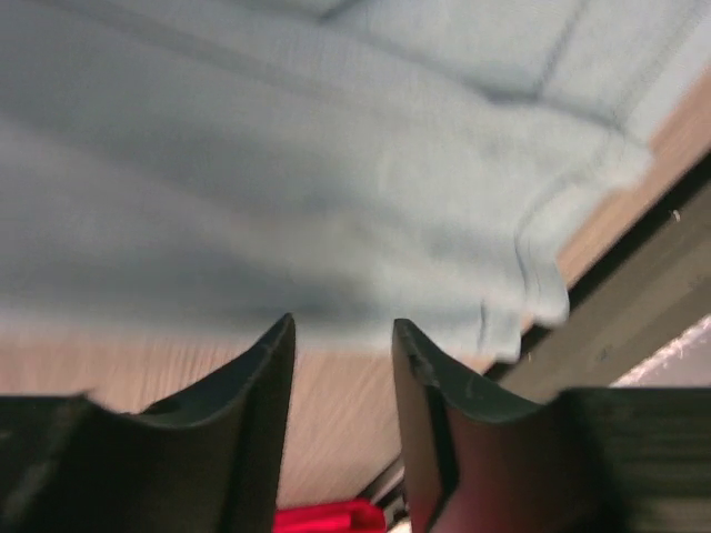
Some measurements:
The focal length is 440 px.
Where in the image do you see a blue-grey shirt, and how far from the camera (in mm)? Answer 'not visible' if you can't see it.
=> 333,166, 130 millimetres
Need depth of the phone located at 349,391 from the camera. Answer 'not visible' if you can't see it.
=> not visible
